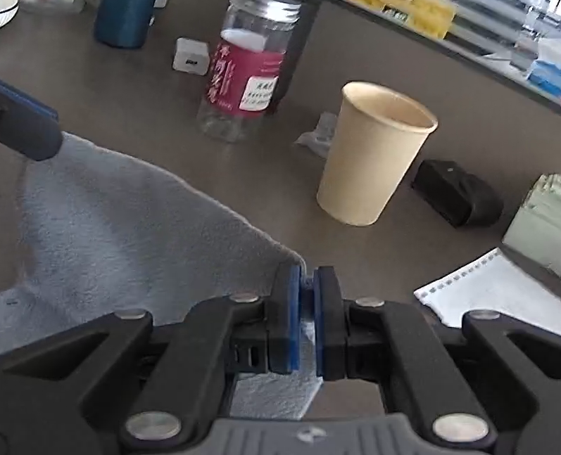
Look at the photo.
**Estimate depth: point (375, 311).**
98 mm

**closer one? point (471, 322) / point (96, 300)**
Point (471, 322)

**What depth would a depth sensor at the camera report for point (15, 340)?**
172 mm

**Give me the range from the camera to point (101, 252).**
189 mm

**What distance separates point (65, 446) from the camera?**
55 mm

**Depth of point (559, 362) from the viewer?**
73 mm

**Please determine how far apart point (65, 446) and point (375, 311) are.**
62 mm

